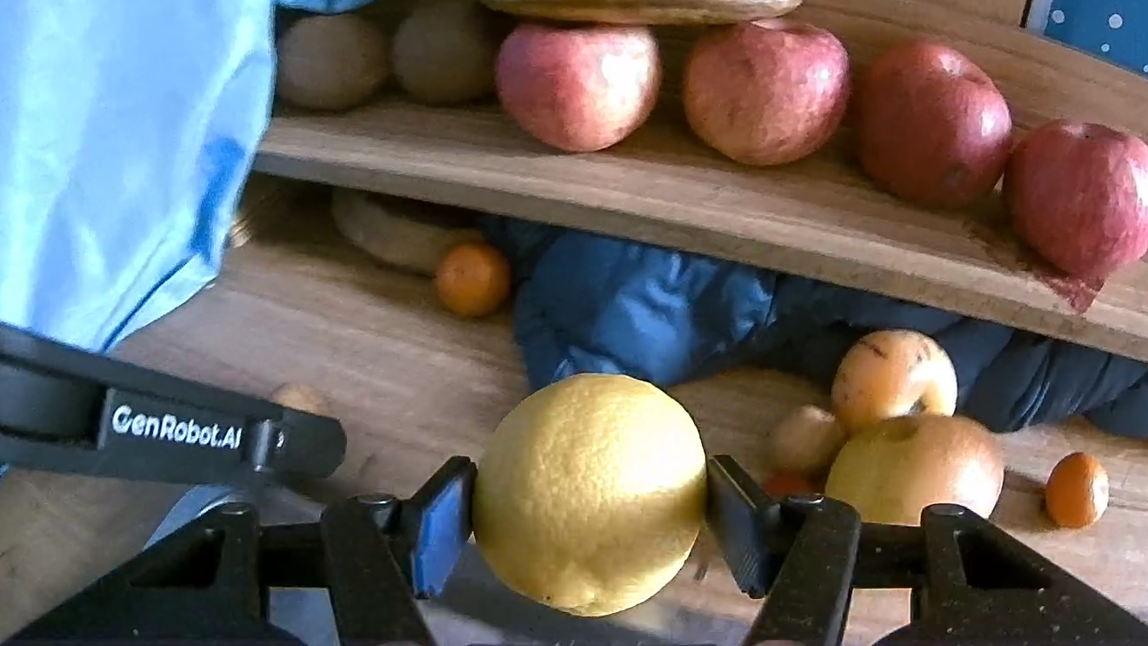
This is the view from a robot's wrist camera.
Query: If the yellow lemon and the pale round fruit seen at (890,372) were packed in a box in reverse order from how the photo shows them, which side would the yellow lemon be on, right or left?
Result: right
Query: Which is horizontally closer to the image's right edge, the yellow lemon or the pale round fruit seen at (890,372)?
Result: the pale round fruit
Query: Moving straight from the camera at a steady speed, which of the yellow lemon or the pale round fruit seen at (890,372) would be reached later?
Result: the pale round fruit
